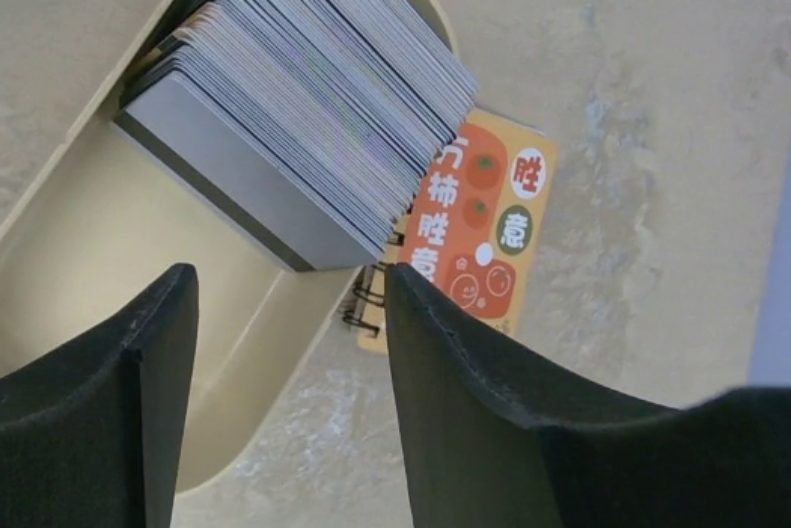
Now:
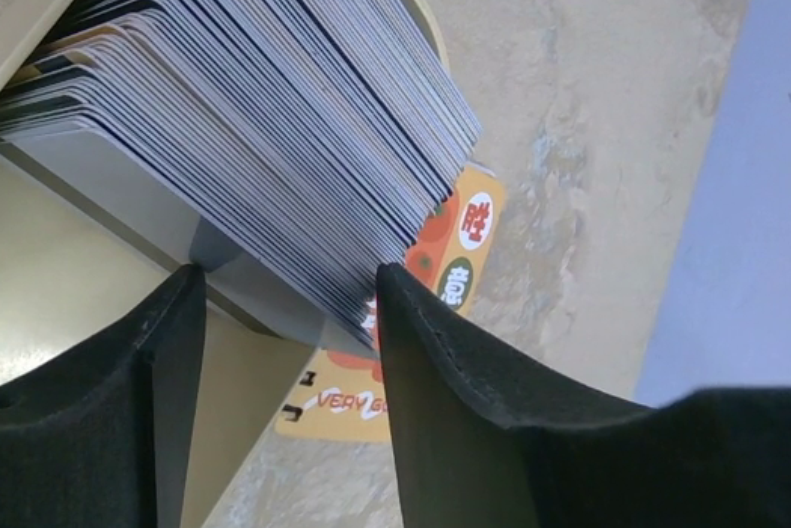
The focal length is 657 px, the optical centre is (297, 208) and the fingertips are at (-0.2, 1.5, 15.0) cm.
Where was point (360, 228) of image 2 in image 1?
[379, 158]
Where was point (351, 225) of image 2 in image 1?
[371, 156]
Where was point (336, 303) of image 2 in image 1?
[364, 223]
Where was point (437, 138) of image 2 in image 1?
[434, 87]
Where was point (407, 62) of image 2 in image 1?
[403, 30]
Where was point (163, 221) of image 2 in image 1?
[223, 157]
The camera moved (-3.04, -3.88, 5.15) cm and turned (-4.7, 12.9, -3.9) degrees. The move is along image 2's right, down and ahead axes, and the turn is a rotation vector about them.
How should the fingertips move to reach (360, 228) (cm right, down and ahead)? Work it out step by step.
Same point in image 1: (379, 158)
Lens distortion: small
Without the rotation = (379, 158) rotated by (4.7, -12.9, 3.9) degrees = (236, 104)
Disparity in x = 236 - 360 = -124 px
Pixels from centre = 236 - 297 = -61 px
Depth = (focal length * move right - pixels from centre * move ahead) / disparity = (657 * (-3.04) - (-61) * 5.15) / (-124) = (-1997.28 - (-314.15)) / (-124) = -1683.13 / (-124) = 13.6 cm
Right of the camera = (x - centre x) * depth / focal length = (360 - 297) * 13.6 / 657 = 1.3 cm
Down from the camera = (y - centre y) * depth / focal length = (228 - 208) * 13.6 / 657 = 0.4 cm
Offset = (right, down, depth) - fingertips = (1.3, 0.4, 13.6) - (-0.2, 1.5, 15.0) = (1.5, -1.1, -1.4) cm
Between the fingers? maybe
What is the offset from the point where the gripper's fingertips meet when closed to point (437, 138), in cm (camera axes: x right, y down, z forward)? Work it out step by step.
Same point in image 1: (434, 87)
Lens distortion: small
Without the rotation = (434, 87) rotated by (4.7, -12.9, 3.9) degrees = (295, 38)
Disparity in x = 295 - 437 = -142 px
Pixels from centre = 295 - 297 = -2 px
Depth = (focal length * move right - pixels from centre * move ahead) / disparity = (657 * (-3.04) - (-2) * 5.15) / (-142) = (-1997.28 - (-10.3)) / (-142) = -1986.98 / (-142) = 14.0 cm
Right of the camera = (x - centre x) * depth / focal length = (437 - 297) * 14.0 / 657 = 3.0 cm
Down from the camera = (y - centre y) * depth / focal length = (138 - 208) * 14.0 / 657 = -1.5 cm
Offset = (right, down, depth) - fingertips = (3.0, -1.5, 14.0) - (-0.2, 1.5, 15.0) = (3.2, -3.0, -1.0) cm
Between the fingers? no
